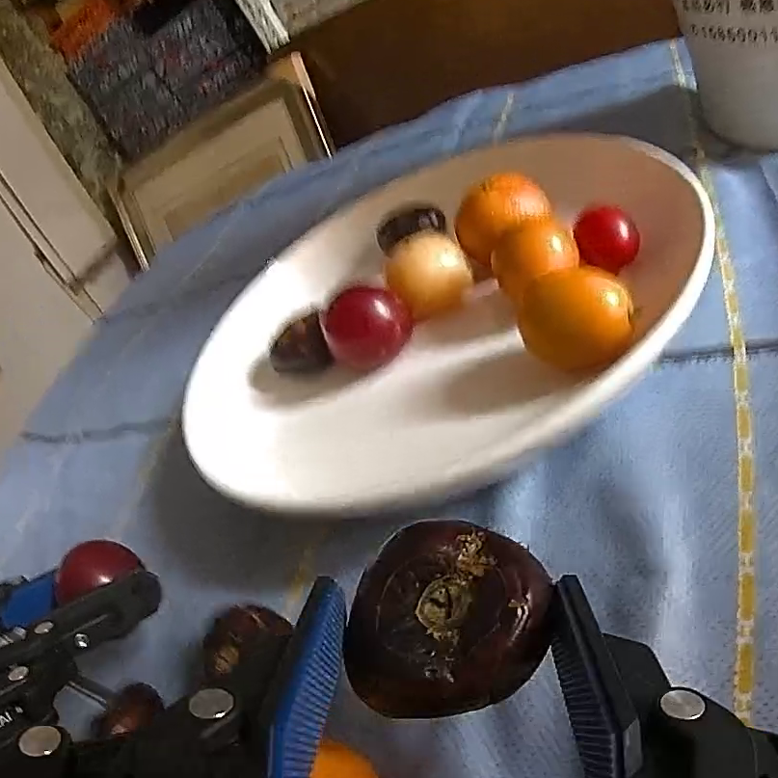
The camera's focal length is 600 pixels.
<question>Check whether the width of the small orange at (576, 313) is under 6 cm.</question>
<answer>yes</answer>
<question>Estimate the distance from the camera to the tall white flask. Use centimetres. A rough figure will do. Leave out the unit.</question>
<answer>25</answer>
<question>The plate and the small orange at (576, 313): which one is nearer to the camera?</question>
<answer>small orange</answer>
